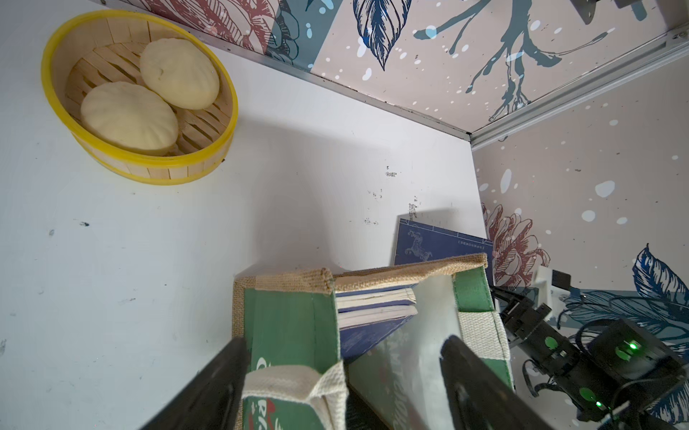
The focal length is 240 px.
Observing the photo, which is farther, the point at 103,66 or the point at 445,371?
the point at 103,66

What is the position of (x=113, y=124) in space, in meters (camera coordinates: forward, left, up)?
(0.227, 0.215, 0.075)

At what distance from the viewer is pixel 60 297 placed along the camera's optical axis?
0.761 ft

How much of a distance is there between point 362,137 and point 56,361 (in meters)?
0.49

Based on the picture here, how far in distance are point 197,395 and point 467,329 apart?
23.4 cm

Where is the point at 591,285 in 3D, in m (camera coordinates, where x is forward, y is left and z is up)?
(0.538, -0.554, -0.157)

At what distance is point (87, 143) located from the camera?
22.0 cm

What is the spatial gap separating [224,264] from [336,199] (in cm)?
19.9

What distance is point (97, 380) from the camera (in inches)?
9.19

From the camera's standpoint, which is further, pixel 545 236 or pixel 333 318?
pixel 545 236

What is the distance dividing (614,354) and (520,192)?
0.44 m

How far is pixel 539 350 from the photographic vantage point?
0.36 m

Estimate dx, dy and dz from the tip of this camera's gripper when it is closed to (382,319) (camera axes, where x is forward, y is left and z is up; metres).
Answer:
(0.135, -0.038, -0.047)

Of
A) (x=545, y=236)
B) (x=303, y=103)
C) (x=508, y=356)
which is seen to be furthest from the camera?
(x=545, y=236)

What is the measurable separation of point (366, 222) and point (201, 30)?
15.70 inches

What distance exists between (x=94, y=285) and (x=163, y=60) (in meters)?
0.23

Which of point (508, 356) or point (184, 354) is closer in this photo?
point (508, 356)

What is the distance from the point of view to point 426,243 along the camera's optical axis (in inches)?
19.91

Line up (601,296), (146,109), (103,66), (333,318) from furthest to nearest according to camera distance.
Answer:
(601,296) > (103,66) > (146,109) > (333,318)

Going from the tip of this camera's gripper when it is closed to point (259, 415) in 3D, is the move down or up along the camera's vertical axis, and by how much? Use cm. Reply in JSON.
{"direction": "down", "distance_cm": 10.9}

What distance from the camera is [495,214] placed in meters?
0.72

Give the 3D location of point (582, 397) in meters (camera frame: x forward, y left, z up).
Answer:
(0.322, -0.320, -0.234)

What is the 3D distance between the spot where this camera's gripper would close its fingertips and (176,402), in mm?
54

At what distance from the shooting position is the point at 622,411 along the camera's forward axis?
11.60 inches

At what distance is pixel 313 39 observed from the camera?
1.376 feet

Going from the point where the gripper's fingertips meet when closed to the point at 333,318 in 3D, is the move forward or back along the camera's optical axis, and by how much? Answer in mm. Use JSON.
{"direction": "forward", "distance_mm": 36}

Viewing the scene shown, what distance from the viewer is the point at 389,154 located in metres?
0.52
